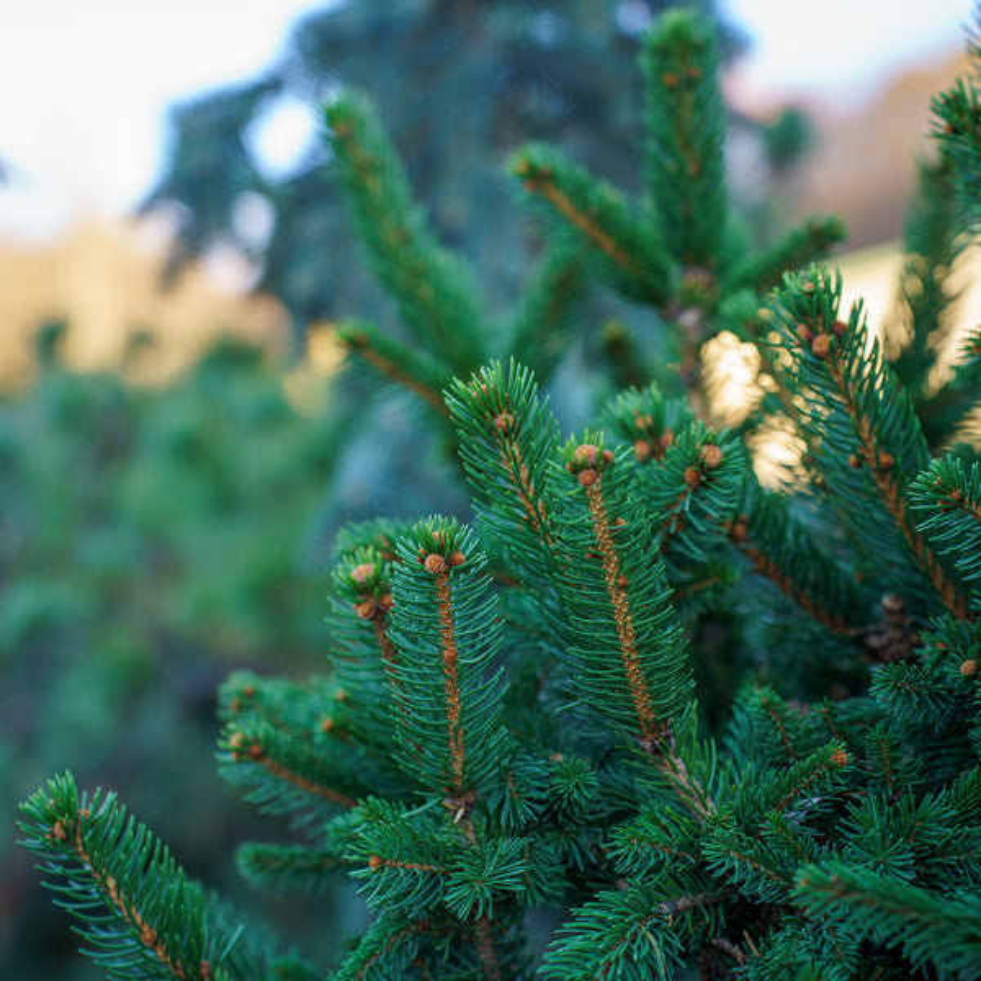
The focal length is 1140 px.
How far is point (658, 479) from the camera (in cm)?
30.4
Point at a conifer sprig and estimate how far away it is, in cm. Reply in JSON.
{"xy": [857, 417], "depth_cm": 31.5}
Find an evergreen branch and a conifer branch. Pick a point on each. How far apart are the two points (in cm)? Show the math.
Evergreen branch: at (622, 617), depth ≈ 28.4 cm
Conifer branch: at (625, 630), depth ≈ 28.4 cm
Gap in the image plane ≈ 0.3 cm
Depth gap = 28.4 - 28.4 = 0.0 cm
Distance = √(gap in the image plane² + depth gap²) = √(0.3² + 0.0²) = 0.3 cm
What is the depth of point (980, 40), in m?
0.33
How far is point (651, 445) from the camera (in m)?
0.34
